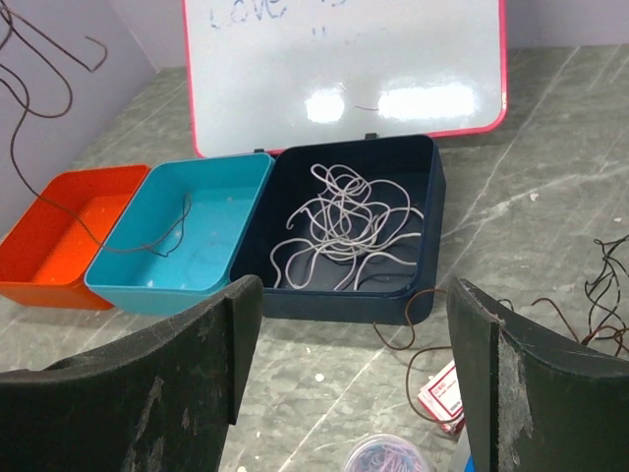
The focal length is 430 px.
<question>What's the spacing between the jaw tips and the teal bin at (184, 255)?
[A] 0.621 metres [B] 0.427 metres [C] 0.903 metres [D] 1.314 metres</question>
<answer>B</answer>
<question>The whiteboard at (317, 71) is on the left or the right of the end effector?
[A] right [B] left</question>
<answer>B</answer>
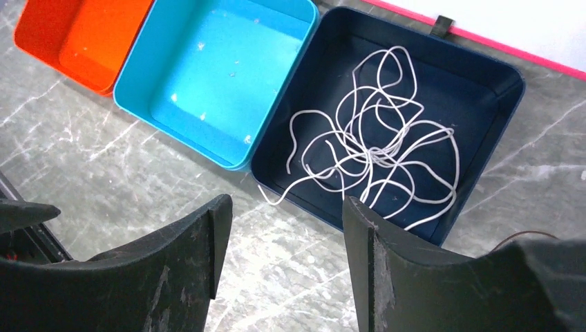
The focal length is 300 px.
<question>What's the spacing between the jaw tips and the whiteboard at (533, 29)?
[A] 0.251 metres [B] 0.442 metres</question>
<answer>A</answer>
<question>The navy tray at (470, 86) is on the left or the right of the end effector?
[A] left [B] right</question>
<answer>B</answer>
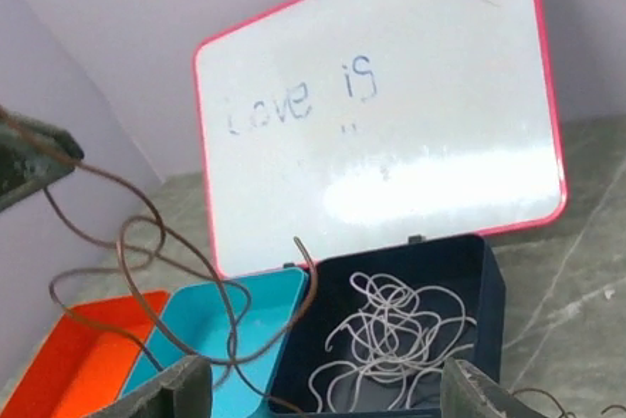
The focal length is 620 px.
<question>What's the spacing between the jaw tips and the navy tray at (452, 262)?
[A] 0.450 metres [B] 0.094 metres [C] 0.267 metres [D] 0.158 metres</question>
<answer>A</answer>
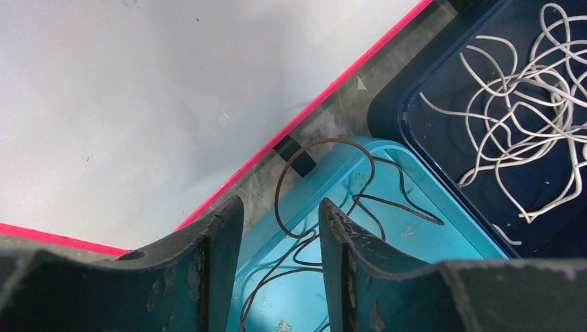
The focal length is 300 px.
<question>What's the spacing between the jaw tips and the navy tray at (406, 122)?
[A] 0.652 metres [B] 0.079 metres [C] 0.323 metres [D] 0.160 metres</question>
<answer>B</answer>
